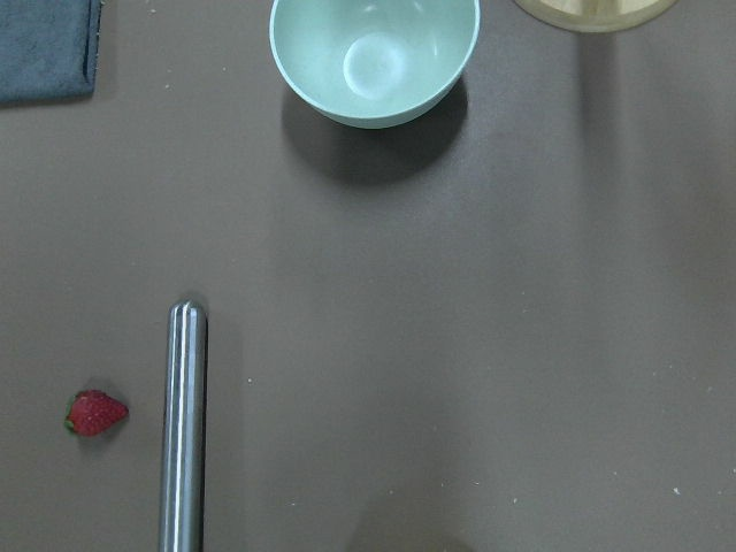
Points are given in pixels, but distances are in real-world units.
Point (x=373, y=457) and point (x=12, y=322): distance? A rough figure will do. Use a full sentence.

The Euclidean distance from point (x=373, y=457) to point (x=12, y=322) measures 28 cm.

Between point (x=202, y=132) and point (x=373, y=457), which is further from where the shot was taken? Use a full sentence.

Of point (x=373, y=457) and point (x=202, y=132), the one with the larger depth is point (x=202, y=132).

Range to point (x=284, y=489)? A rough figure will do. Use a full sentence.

The camera's distance to point (x=284, y=489) comes out to 35 cm.

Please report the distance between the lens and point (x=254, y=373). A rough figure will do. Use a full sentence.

From the lens, point (x=254, y=373) is about 36 cm away.

